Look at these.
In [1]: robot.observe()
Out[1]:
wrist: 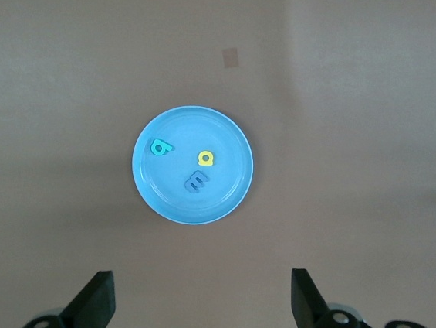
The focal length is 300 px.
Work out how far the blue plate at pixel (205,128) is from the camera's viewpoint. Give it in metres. 0.499 metres.
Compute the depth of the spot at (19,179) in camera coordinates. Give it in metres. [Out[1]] 0.523 metres.
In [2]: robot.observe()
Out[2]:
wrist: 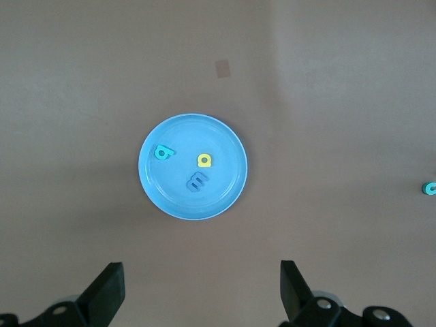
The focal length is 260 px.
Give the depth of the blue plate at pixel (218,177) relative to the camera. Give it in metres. 0.503 metres.
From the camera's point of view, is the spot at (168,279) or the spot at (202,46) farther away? The spot at (168,279).
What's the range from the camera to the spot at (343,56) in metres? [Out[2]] 0.469 metres.
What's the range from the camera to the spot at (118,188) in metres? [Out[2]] 0.510 metres.
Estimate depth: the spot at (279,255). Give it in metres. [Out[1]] 0.541 metres.
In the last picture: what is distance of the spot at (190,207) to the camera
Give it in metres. 0.508 metres.
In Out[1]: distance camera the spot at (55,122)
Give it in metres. 0.505 metres.
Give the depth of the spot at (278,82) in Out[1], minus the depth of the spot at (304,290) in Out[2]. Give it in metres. 0.372 metres.
